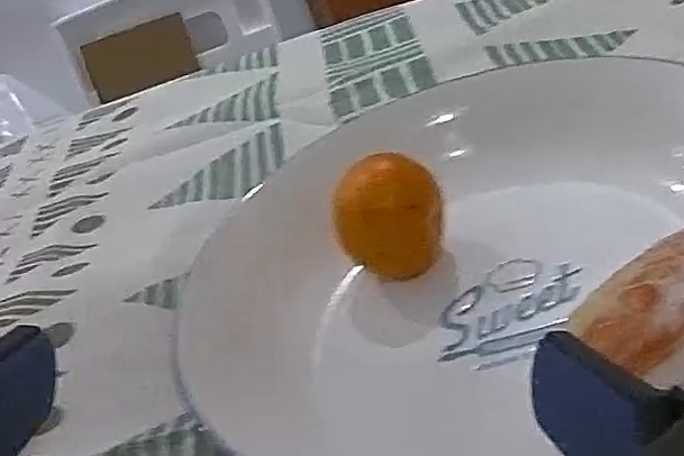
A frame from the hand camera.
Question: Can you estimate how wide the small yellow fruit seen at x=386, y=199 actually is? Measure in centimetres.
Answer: 4

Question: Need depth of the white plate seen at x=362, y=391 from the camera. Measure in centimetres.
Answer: 25

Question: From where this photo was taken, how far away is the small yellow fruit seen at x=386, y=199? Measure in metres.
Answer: 0.28

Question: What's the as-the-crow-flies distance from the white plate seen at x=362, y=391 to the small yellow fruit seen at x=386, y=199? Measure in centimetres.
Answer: 6

